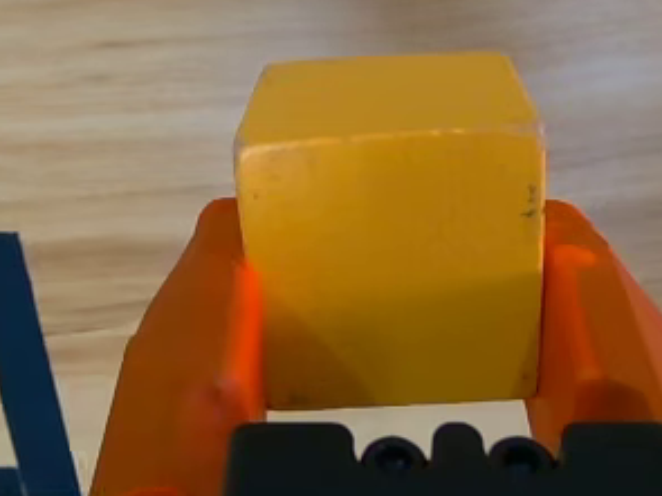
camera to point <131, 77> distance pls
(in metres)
Roughly 0.246m

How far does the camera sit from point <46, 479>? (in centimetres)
Roughly 30.0cm

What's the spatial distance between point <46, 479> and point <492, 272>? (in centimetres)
Roughly 22.6cm

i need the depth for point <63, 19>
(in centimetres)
Roughly 24.2cm

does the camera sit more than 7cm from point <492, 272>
Yep

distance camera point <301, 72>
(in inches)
Roughly 5.5in

